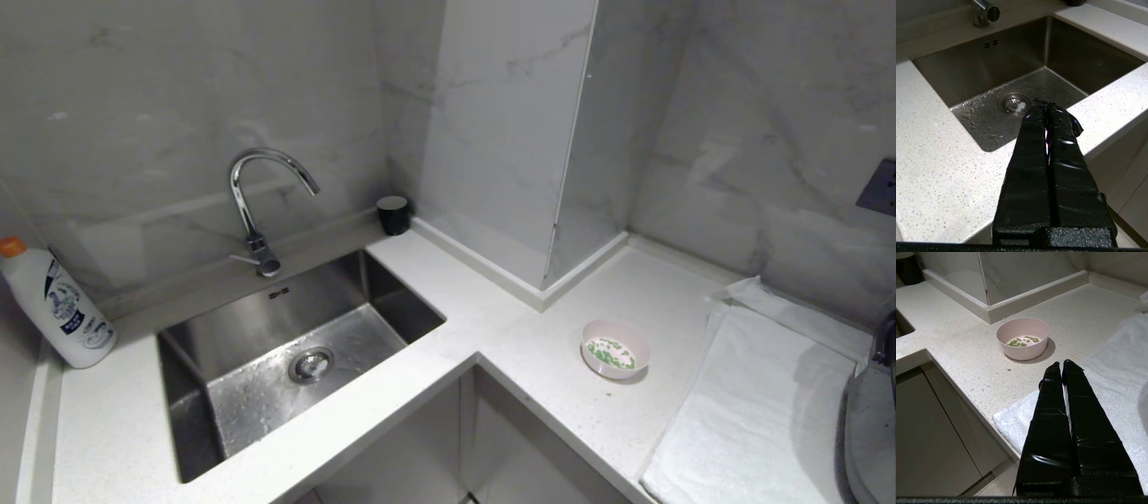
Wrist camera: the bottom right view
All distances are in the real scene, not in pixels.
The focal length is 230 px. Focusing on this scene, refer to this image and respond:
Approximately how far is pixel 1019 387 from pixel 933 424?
1.402 ft

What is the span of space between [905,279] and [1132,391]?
91.4 cm

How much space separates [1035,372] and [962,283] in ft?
1.33

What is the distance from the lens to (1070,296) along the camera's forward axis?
2.409 feet

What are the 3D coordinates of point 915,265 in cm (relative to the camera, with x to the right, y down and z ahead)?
(-39.8, -42.0, 88.8)

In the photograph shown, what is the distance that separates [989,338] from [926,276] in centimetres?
52.1

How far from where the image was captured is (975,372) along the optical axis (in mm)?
494

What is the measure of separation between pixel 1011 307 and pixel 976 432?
0.49 metres

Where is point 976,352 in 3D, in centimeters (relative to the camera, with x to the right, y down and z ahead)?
(-10.7, -6.0, 54.9)

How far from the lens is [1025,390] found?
0.44 meters

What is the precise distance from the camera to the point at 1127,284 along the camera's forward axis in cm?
68.8

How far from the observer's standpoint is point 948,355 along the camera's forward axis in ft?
1.82

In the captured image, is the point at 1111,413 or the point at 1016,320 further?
the point at 1016,320

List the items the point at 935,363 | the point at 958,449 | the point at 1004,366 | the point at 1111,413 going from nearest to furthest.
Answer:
the point at 1111,413
the point at 1004,366
the point at 935,363
the point at 958,449

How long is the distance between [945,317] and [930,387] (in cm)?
21.2

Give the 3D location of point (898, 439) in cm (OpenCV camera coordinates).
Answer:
(-35.7, 17.9, 69.4)

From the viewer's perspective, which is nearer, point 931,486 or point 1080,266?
point 1080,266

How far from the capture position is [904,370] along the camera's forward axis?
58.3 cm

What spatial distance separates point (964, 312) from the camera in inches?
27.90

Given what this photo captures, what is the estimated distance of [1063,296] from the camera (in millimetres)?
734

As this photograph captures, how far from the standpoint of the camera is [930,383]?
2.193 ft

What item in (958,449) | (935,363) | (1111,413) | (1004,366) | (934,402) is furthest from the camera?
(958,449)

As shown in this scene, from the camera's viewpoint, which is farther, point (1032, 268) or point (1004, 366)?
point (1032, 268)
